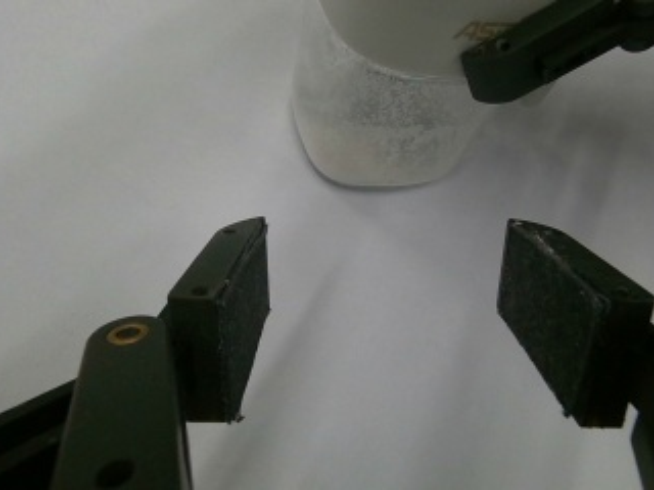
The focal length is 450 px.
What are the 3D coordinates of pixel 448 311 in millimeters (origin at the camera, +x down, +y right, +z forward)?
(27, 49, 176)

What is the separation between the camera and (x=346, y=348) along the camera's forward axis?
16.2 centimetres

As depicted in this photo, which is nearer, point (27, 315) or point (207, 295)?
point (207, 295)

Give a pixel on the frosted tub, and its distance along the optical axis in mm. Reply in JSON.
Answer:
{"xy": [383, 123], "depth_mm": 181}

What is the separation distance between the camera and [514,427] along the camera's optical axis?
0.527 feet

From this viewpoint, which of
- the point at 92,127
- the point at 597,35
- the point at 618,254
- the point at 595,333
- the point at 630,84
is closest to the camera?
the point at 595,333

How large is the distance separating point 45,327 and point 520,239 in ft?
0.480

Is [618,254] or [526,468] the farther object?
[618,254]

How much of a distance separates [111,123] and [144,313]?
8.4 centimetres

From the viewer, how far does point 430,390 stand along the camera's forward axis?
0.161m

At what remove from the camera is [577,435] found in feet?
0.538

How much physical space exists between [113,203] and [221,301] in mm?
119

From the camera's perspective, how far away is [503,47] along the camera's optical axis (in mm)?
149

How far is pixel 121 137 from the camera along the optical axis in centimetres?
18.3

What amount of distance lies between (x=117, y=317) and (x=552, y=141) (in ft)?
0.721

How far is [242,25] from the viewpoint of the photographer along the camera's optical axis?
22.4 cm

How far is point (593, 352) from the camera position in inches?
2.82

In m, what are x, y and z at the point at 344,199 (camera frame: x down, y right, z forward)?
(-0.020, 0.008, 0.190)
